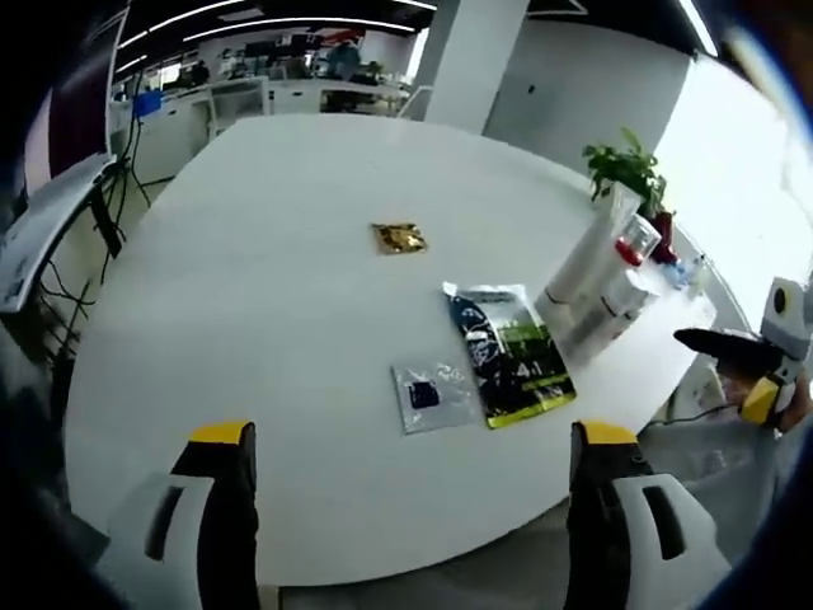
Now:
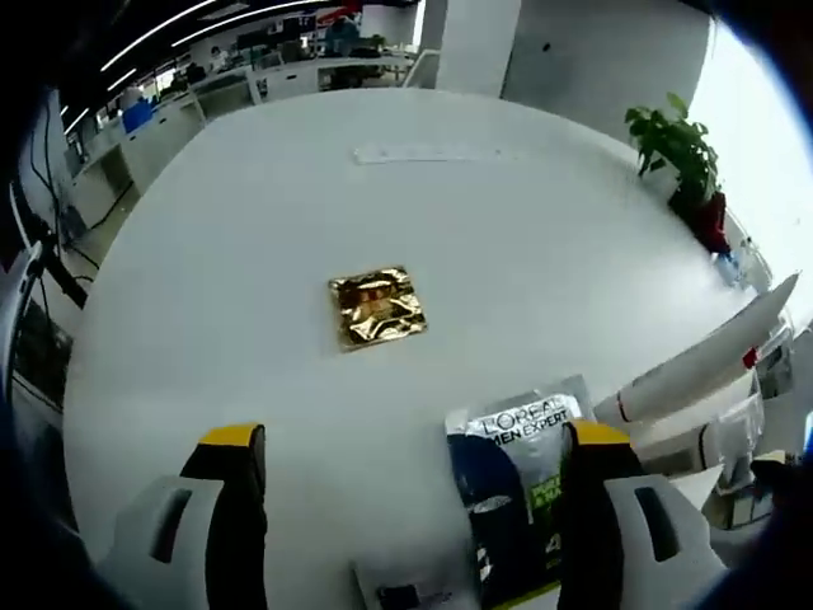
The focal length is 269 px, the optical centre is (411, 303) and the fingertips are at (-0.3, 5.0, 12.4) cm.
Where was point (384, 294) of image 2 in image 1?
[405, 233]
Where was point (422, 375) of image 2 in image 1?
[428, 269]
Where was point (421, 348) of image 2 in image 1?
[426, 258]
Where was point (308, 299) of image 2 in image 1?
[358, 231]
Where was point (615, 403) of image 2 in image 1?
[544, 292]
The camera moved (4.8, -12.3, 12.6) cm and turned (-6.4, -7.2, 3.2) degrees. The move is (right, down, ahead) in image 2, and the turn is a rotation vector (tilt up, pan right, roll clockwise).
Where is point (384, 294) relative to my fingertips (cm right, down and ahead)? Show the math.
Same point in image 1: (405, 233)
Lens distortion: small
Without the rotation = (405, 233) rotated by (6.4, 7.2, -3.2) degrees = (434, 199)
Shift in y = 199 - 294 = -95 px
Pixels from centre = 199 - 303 = -104 px
Depth = (focal length * move down - pixels from centre * move ahead) / shift = (269 * (-12.3) - (-104) * 12.6) / (-95) = (-3308.7 - (-1310.4)) / (-95) = -1998.3 / (-95) = 21.0 cm
Right of the camera = (x - centre x) * depth / focal length = (384 - 411) * 21.0 / 269 = -2.1 cm
Down from the camera = (y - centre y) * depth / focal length = (294 - 303) * 21.0 / 269 = -0.7 cm
From the fingertips = (right, down, depth) - fingertips = (-2.1, -0.7, 21.0) - (-0.3, 5.0, 12.4) = (-1.8, -5.7, 8.6) cm
If I closed now, would that point be between the fingertips? no
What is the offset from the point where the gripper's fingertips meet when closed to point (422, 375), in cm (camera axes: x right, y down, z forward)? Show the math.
Same point in image 1: (428, 269)
Lens distortion: small
Without the rotation = (428, 269) rotated by (6.4, 7.2, -3.2) degrees = (460, 235)
Shift in y = 235 - 375 = -140 px
Pixels from centre = 235 - 303 = -68 px
Depth = (focal length * move down - pixels from centre * move ahead) / shift = (269 * (-12.3) - (-68) * 12.6) / (-140) = (-3308.7 - (-856.8)) / (-140) = -2451.9 / (-140) = 17.5 cm
Right of the camera = (x - centre x) * depth / focal length = (422 - 411) * 17.5 / 269 = 0.7 cm
Down from the camera = (y - centre y) * depth / focal length = (375 - 303) * 17.5 / 269 = 4.7 cm
From the fingertips = (right, down, depth) - fingertips = (0.7, 4.7, 17.5) - (-0.3, 5.0, 12.4) = (1.0, -0.3, 5.1) cm
If I closed now, would that point be between the fingertips? no
